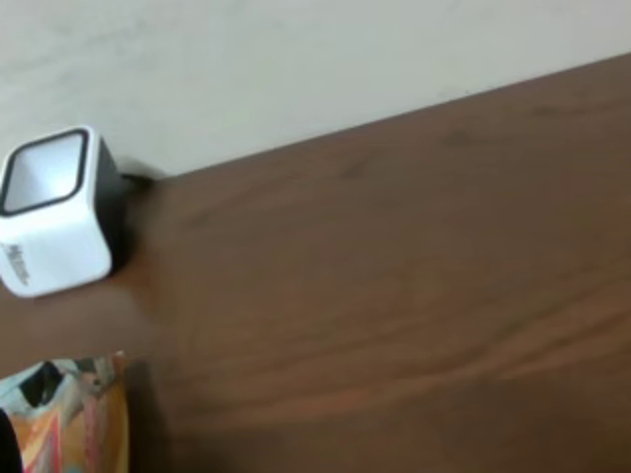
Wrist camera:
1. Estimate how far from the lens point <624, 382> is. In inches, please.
Relative to the camera, point <624, 382> sits at a depth of 11.3 inches.
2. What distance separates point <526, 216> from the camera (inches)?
From the lens, point <526, 216> is about 16.2 inches away.
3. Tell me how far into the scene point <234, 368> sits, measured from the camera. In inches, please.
The depth of point <234, 368> is 14.6 inches.
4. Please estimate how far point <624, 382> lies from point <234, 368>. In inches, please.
In the real scene, point <624, 382> and point <234, 368> are separated by 8.0 inches, point to point.
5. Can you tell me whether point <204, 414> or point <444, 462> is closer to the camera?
Depth-wise, of point <204, 414> and point <444, 462>, the nearer is point <444, 462>.
